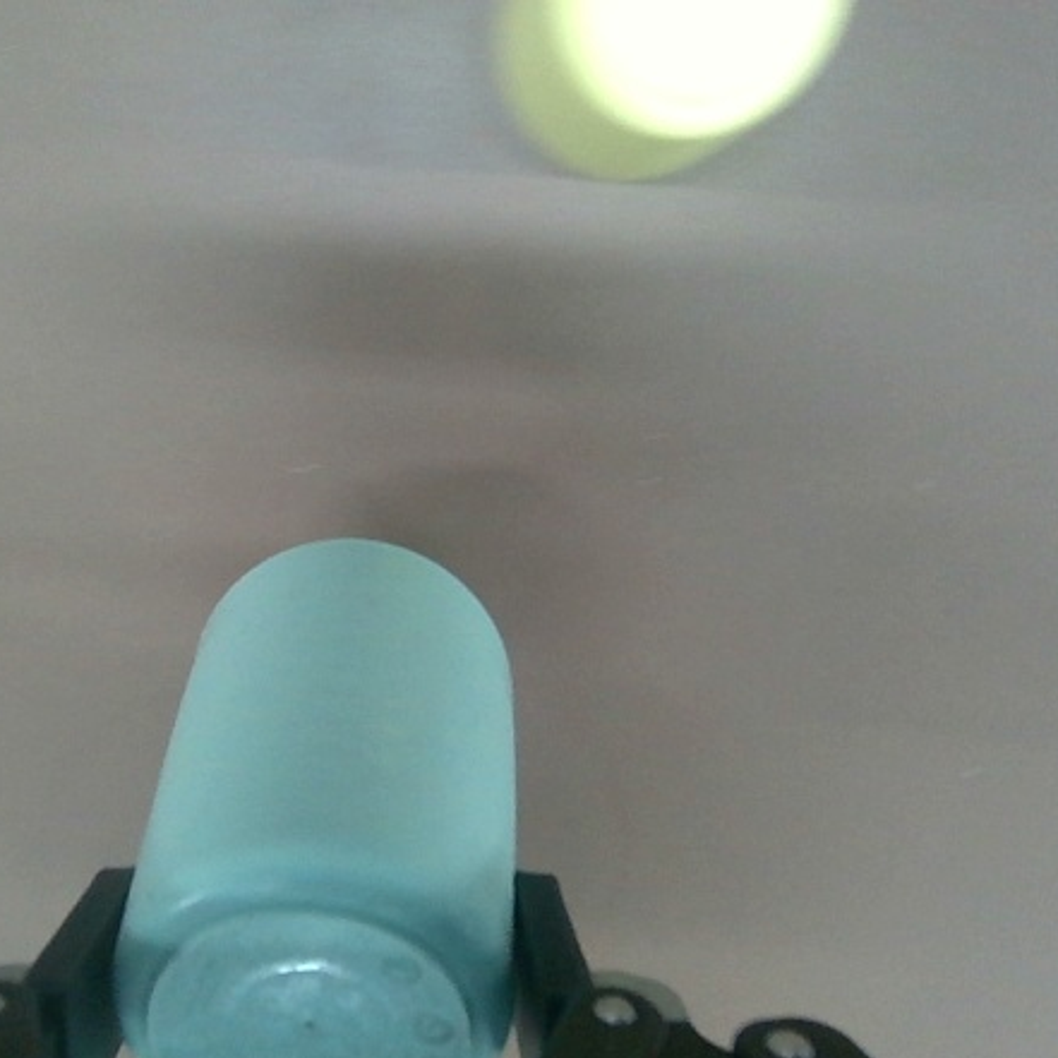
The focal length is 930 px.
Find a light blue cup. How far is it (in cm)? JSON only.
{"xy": [317, 941], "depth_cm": 12.4}
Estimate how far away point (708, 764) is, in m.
0.35
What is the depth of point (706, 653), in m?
0.33
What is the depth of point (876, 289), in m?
0.28
